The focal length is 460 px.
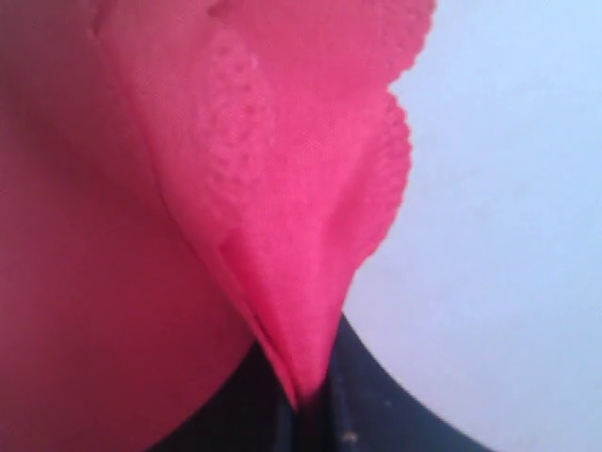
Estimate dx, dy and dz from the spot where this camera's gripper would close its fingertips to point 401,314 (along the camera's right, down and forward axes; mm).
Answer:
(35, 5, 47)

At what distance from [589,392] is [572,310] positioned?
0.100 feet

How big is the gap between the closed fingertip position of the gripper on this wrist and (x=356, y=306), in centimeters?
5.1

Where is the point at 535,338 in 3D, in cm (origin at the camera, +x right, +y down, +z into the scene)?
(8.3, 4.6, 16.4)

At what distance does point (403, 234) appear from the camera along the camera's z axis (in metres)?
0.163

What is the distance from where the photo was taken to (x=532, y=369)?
0.166m

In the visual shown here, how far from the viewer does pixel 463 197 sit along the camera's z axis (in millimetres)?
160

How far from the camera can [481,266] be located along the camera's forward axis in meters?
0.163

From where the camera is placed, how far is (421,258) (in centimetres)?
16.4

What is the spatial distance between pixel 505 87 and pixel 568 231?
0.175 ft

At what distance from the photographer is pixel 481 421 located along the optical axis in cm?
17.0

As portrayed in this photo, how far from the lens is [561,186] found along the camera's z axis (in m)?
0.157

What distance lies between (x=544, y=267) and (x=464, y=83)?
0.069 meters

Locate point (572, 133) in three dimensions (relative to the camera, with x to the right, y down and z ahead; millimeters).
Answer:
(90, -24, 155)

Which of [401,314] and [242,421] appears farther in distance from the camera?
[401,314]

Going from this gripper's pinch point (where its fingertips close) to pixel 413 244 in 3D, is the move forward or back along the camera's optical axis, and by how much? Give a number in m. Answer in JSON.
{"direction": "forward", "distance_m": 0.043}

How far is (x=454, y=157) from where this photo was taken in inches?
6.23

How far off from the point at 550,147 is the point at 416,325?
0.076 metres

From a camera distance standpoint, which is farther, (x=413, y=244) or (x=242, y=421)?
(x=413, y=244)

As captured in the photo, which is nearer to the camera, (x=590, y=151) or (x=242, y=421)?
(x=242, y=421)

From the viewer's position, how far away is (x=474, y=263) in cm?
16.3

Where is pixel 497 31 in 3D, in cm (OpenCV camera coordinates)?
(6.4, -5.7, 15.2)

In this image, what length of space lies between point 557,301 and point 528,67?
8.0 cm

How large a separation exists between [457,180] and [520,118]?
28 millimetres

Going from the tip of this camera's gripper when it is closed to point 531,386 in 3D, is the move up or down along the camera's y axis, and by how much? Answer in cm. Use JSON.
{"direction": "down", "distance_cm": 3.0}
